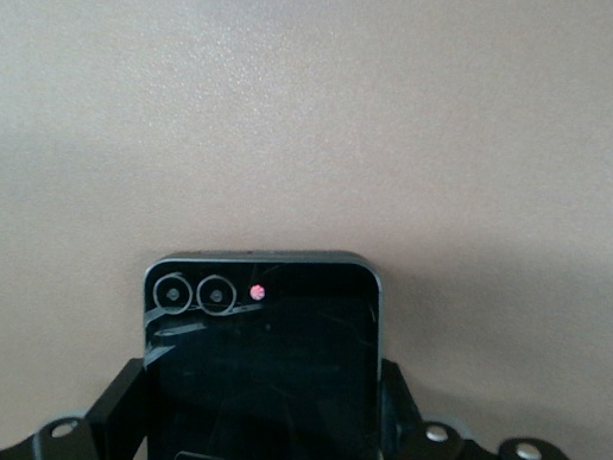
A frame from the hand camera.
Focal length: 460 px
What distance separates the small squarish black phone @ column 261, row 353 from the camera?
about 0.142 meters

